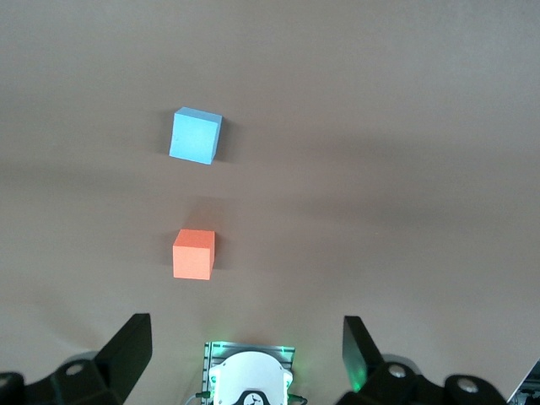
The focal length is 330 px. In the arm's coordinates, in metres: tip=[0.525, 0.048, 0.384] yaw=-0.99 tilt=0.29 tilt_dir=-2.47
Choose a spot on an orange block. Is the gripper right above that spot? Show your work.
Orange block: pixel (193, 253)
Where the gripper would land: (255, 144)
Gap right in the image ~ -0.108 m
Gap up in the image ~ -0.167 m
Image right, in the arm's axes = (cos(yaw), sin(yaw)) = (cos(-0.99), sin(-0.99)) = (0.549, -0.836)
Image up, in the arm's axes = (-sin(yaw), cos(yaw)) = (0.836, 0.549)
Move = gap right * image right + gap up * image up = -0.108 * (0.549, -0.836) + (-0.167) * (0.836, 0.549) = (-0.199, -0.001) m
Goal = tip + move = (0.525, 0.048) + (-0.199, -0.001) = (0.326, 0.047) m
Length of the move = sqrt((-0.199)**2 + (-0.001)**2) = 0.199 m
Lined up (within 0.02 m)? 0.199 >= 0.02, so no
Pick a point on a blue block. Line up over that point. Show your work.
Blue block: pixel (195, 137)
Where the gripper would land: (255, 144)
Gap right in the image ~ -0.083 m
Gap up in the image ~ 0.027 m
Image right, in the arm's axes = (cos(yaw), sin(yaw)) = (cos(-0.99), sin(-0.99)) = (0.549, -0.836)
Image up, in the arm's axes = (-sin(yaw), cos(yaw)) = (0.836, 0.549)
Move = gap right * image right + gap up * image up = -0.083 * (0.549, -0.836) + 0.027 * (0.836, 0.549) = (-0.023, 0.084) m
Goal = tip + move = (0.525, 0.048) + (-0.023, 0.084) = (0.502, 0.132) m
Length of the move = sqrt((-0.023)**2 + 0.084**2) = 0.087 m
Lined up before moving (within 0.02 m)? 0.087 >= 0.02, so no
